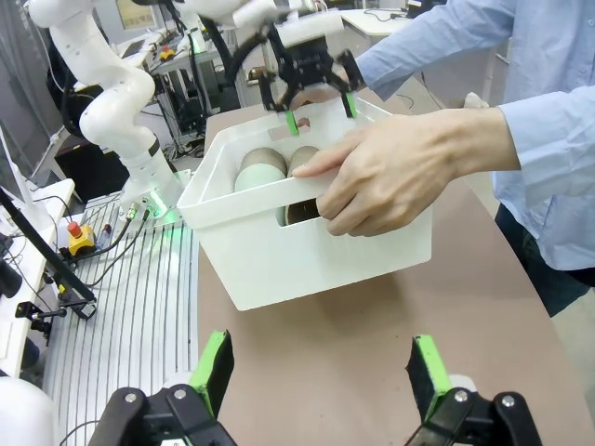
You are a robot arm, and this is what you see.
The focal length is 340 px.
- Ranking the point at (567, 311) and the point at (343, 191) by distance from the camera, which comes out farther?
= point at (567, 311)
- Tell me how far into the scene the point at (288, 37) sits, measured from the camera. Use mm. Just the number.
= 367
- From where the camera stands, is the point at (223, 417) or the point at (557, 120) closer?
= point at (557, 120)
- Farther one, the point at (42, 178) or the point at (165, 350)?
= point at (42, 178)
- Now find how far the point at (42, 178) is from the point at (557, 120). Use mm. Just the number.
= 2648
